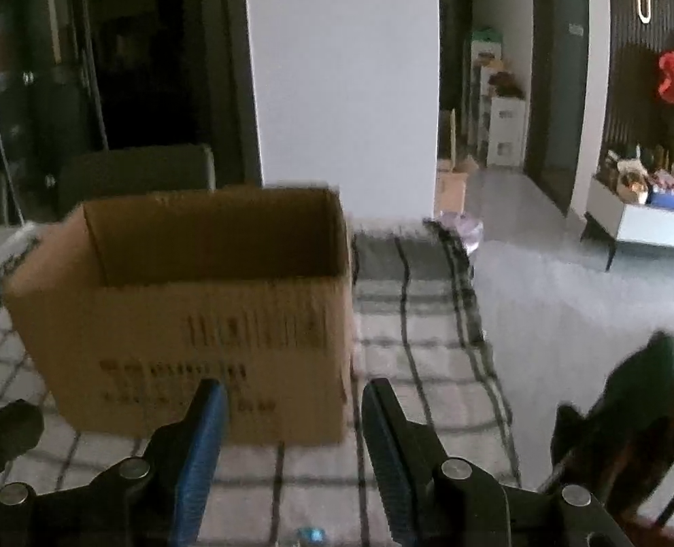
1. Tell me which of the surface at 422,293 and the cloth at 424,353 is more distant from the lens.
The surface at 422,293 is deeper.
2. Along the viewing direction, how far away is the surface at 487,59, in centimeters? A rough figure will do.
About 331 centimeters from the camera.
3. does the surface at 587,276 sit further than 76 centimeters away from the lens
yes
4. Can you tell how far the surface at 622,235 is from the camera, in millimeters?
The depth is 1753 millimeters.
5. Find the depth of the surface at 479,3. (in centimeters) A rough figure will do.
Looks like 344 centimeters.
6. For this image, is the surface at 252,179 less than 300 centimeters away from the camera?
yes
